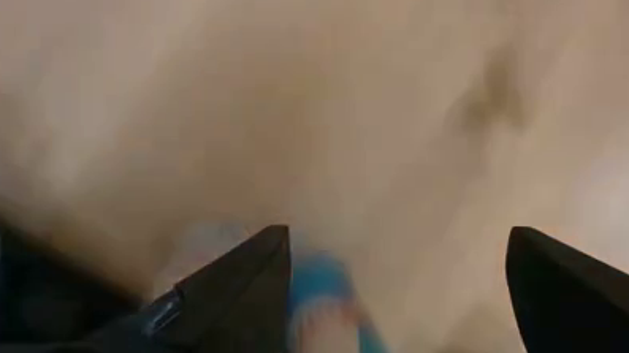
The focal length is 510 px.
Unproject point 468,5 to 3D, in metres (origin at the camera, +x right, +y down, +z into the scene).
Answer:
(0.084, -0.094, 0.275)

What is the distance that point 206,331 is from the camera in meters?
0.064

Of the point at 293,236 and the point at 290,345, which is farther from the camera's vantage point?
the point at 293,236

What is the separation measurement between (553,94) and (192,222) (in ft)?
0.717

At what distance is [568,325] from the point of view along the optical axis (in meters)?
0.078

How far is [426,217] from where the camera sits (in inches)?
11.71

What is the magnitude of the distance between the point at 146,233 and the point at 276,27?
0.127 metres

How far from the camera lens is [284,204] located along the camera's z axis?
28.2cm

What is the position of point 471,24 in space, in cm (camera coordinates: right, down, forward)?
(8.7, -8.4, 27.7)

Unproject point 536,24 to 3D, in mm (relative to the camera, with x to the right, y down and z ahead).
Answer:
(126, -86, 283)

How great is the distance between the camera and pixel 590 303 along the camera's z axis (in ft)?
0.236

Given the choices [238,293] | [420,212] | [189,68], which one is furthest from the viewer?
[420,212]

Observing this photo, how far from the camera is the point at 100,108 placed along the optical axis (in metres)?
0.257

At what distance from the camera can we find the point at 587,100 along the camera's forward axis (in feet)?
0.979

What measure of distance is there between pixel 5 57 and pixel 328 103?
0.518ft

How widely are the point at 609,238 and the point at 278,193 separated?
0.215 meters

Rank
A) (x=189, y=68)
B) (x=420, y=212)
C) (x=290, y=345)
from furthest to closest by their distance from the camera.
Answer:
(x=420, y=212) > (x=189, y=68) > (x=290, y=345)

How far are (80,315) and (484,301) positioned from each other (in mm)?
226

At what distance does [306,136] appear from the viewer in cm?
27.6

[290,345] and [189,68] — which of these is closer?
[290,345]

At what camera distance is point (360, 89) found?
275mm

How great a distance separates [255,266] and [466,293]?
25.7 centimetres
